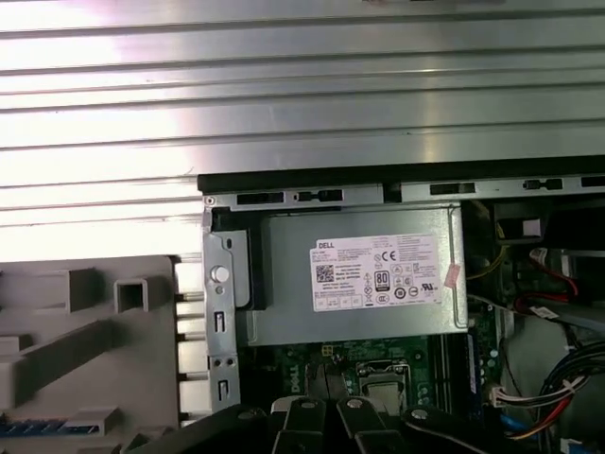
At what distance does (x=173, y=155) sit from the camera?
379mm

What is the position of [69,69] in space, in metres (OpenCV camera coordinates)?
(-0.238, -0.167, 0.380)

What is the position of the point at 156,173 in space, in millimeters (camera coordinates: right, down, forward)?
(-147, -59, 379)

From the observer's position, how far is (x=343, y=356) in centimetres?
36.3

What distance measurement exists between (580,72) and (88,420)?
60.2 cm

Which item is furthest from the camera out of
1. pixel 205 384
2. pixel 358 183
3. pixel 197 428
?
pixel 205 384

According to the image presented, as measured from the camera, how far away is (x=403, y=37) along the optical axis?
38.6 cm

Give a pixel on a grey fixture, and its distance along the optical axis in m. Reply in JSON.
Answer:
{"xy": [86, 331], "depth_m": 0.328}

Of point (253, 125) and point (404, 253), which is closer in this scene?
point (404, 253)

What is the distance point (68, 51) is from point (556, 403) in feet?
1.869

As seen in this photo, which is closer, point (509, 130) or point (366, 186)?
point (366, 186)

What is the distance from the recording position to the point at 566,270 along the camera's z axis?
30.4 centimetres

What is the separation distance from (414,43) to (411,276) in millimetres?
279

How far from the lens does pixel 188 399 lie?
0.372 metres

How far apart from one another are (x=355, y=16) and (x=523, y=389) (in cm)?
42.2

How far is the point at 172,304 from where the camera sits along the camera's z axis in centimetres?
37.1

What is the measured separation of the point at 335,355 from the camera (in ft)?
1.191

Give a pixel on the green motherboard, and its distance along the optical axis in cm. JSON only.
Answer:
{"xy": [296, 361], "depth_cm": 36.3}

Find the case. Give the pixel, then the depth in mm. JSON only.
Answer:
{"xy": [378, 181], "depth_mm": 216}

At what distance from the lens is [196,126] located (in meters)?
0.380

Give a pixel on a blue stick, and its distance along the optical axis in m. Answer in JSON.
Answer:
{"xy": [47, 428], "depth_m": 0.345}

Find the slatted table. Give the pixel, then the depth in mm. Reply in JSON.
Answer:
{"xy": [302, 85], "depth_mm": 383}
